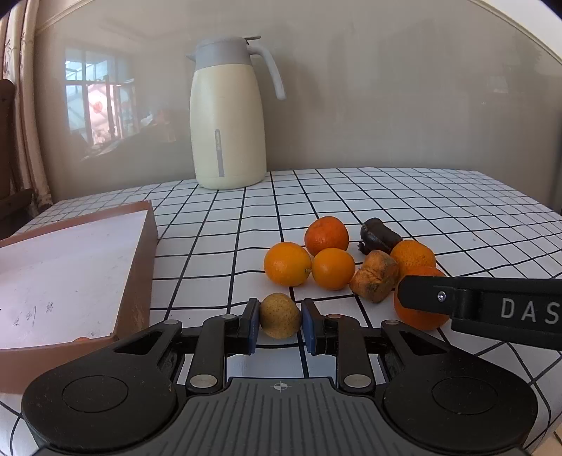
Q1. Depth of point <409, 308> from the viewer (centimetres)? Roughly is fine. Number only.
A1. 13

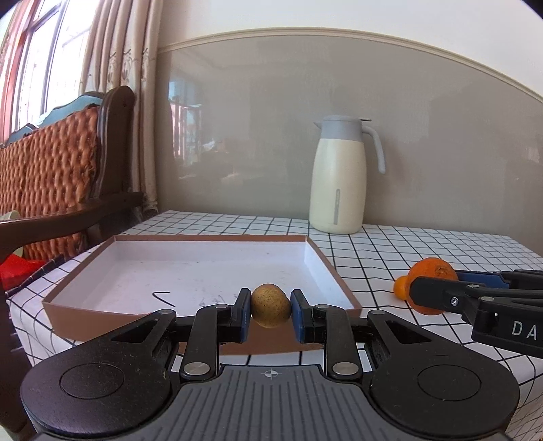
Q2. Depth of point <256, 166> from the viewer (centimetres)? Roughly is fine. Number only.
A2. 69

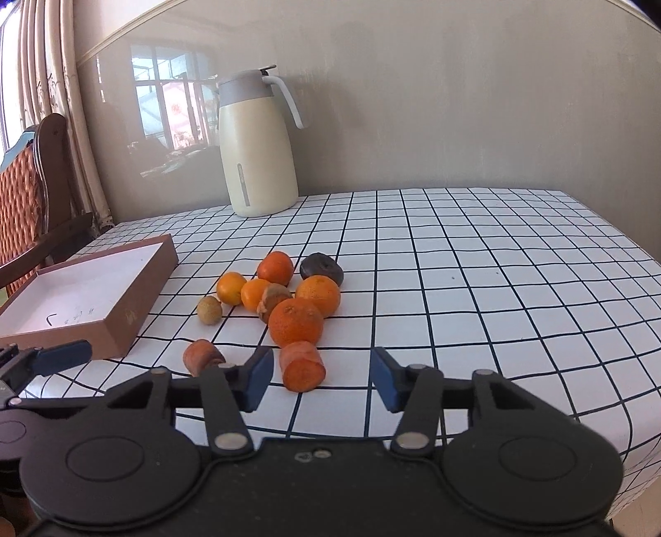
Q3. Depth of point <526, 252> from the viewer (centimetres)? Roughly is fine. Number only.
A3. 32

